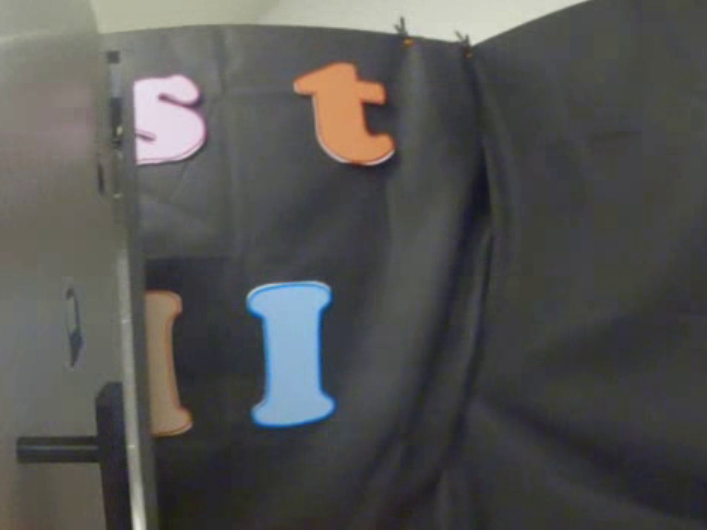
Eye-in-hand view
Can you tell how far the point at x=304, y=242 is from the camera, in mm? A rough figure will do. -> Approx. 920 mm.
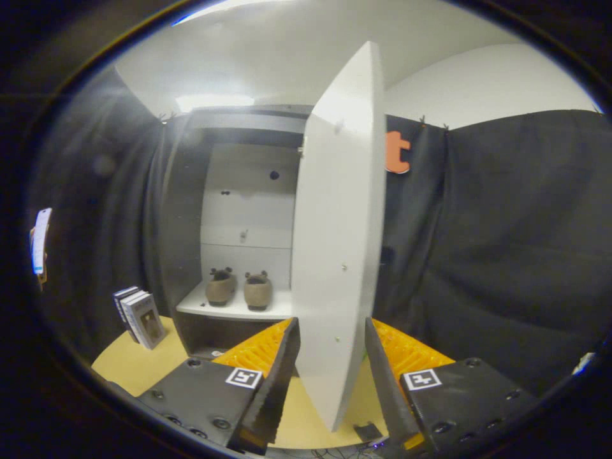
Can you tell how far the point at x=248, y=290 is from the camera, in mm? A rough figure will do. -> Approx. 543 mm.
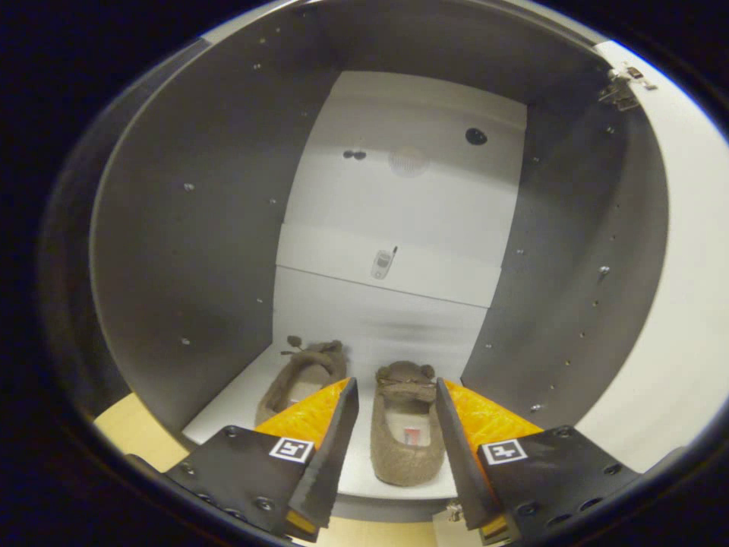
Can you tell how far the point at x=514, y=444 is from the camera, in mm? A rough figure will do. -> Approx. 53 mm.
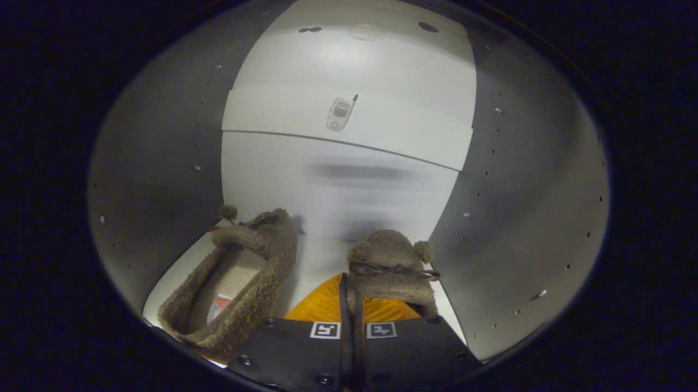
Can you tell how far the point at x=330, y=122 is from the camera, in mm? A rough figure will do. -> Approx. 192 mm.
